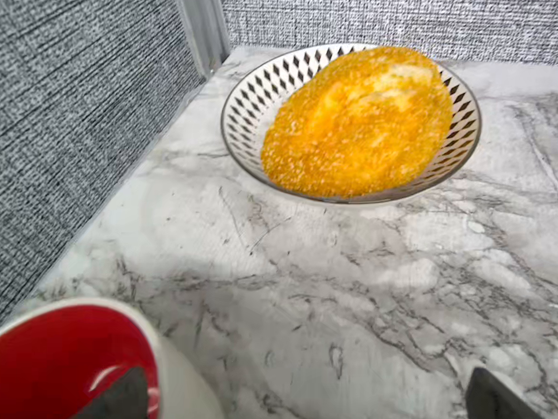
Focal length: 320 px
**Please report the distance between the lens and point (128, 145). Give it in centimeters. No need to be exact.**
35 centimeters.

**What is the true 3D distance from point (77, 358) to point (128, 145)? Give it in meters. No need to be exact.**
0.26 meters.

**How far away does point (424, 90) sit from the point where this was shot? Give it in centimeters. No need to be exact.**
19 centimeters.

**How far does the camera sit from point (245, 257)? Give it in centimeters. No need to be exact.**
21 centimeters.

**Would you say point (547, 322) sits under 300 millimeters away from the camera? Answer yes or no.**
Yes.

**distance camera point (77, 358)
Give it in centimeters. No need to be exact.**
13 centimeters.

